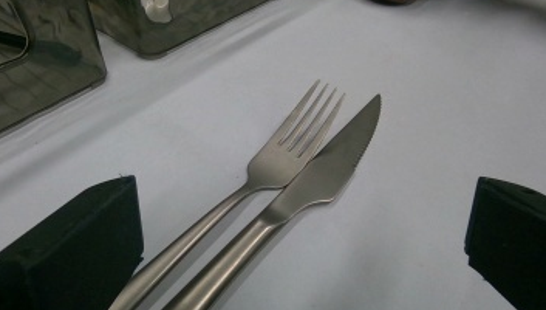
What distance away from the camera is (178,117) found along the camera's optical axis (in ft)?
0.595

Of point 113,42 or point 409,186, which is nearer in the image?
point 409,186

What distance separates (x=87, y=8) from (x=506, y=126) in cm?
25.1

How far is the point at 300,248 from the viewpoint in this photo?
0.454ft

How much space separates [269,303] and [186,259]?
0.118ft

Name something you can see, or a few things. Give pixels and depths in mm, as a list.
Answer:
- steel fork [286, 146]: 176 mm
- steel table knife [325, 169]: 166 mm

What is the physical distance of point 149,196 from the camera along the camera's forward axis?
0.479 ft

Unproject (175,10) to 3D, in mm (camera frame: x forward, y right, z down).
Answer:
(205, -59, -88)

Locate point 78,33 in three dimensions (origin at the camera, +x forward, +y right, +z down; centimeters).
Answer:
(16.6, -9.6, -6.0)

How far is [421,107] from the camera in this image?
0.705ft

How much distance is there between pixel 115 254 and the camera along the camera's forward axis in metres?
0.073

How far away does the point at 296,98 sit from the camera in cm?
20.4

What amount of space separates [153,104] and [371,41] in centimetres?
17.5

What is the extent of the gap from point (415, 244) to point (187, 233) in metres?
0.099

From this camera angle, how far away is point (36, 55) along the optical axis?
0.153 m

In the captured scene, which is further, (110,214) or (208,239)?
(208,239)

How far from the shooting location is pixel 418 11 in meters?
0.315
